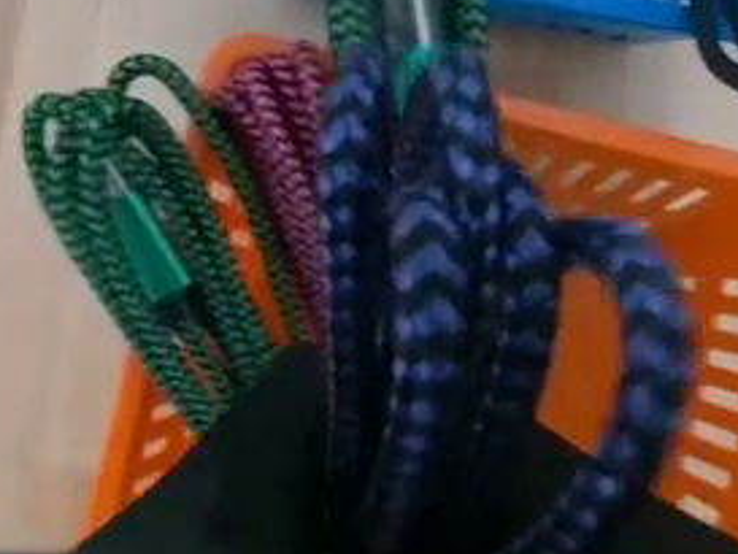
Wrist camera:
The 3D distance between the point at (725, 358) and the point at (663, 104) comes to 7.1 cm.
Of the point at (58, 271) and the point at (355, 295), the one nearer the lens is the point at (355, 295).
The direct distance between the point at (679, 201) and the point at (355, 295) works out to 10.8 cm.
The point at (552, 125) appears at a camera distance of 15.3 cm.
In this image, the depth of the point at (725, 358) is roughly 16.9 cm.
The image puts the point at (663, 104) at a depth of 21.2 cm.
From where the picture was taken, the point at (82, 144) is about 12.5 cm away.
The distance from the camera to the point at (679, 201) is 16.6 cm.
